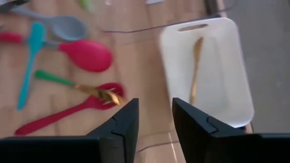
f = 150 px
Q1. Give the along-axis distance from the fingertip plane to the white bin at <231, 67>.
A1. Approx. 0.195 m.

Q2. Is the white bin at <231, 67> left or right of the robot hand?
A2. My answer: right.

